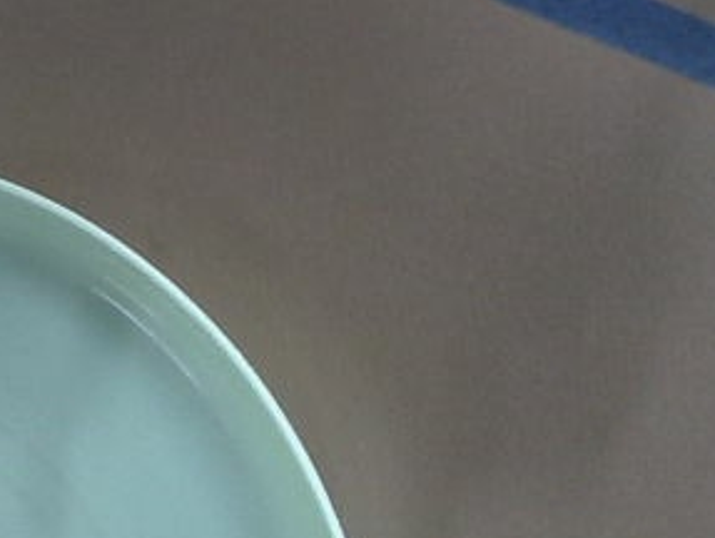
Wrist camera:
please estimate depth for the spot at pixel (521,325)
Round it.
About 0.20 m
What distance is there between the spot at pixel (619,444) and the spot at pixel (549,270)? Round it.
About 0.03 m
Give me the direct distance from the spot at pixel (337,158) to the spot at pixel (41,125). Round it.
About 0.05 m
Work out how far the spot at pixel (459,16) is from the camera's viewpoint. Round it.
About 0.20 m
